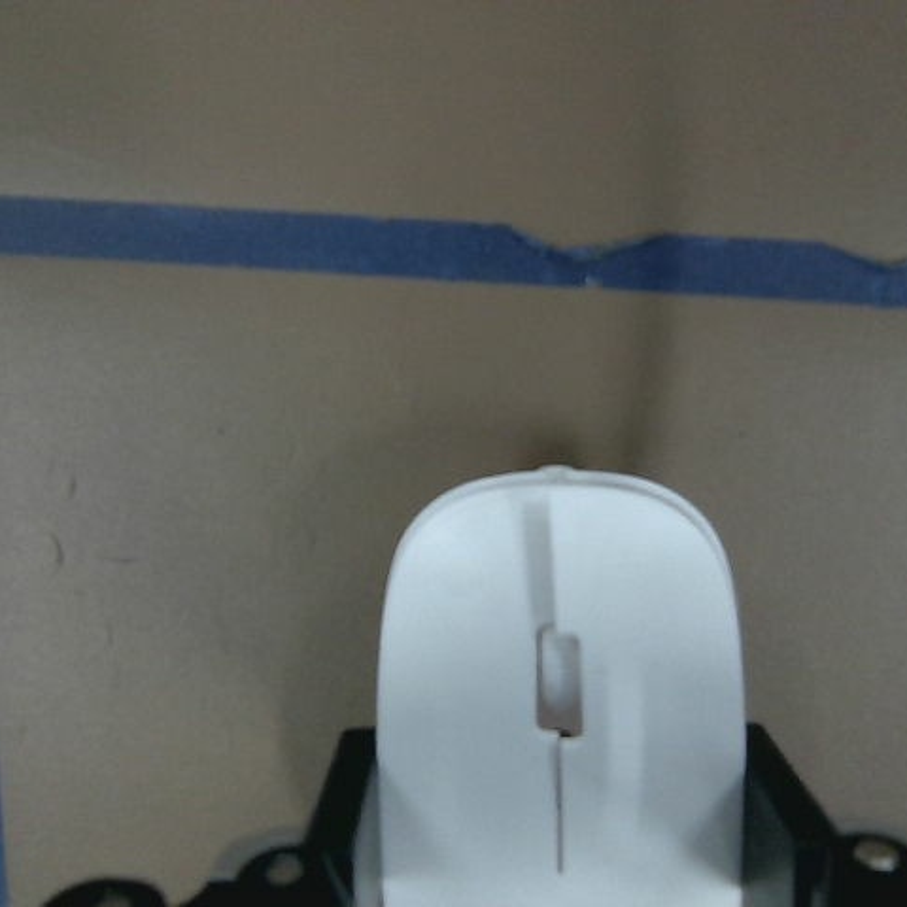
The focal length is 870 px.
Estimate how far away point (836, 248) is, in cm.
15.0
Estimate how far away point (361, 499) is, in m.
0.163
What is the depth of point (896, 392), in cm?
15.5
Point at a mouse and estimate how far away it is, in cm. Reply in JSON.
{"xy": [564, 713], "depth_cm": 13.4}
